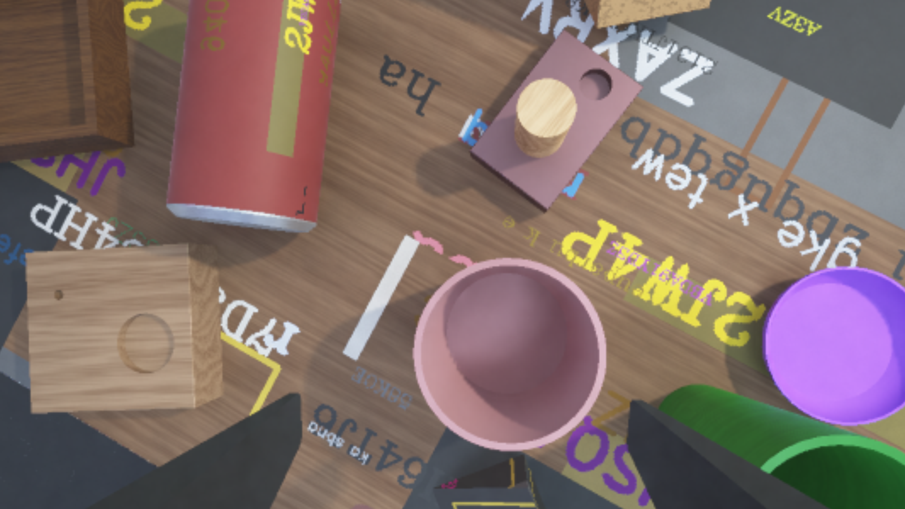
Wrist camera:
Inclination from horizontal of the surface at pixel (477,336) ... 0°
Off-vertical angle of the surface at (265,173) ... 50°
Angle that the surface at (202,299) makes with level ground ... 90°
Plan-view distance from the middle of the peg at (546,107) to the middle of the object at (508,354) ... 4.1 inches
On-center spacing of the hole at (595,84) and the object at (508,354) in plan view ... 5.3 inches
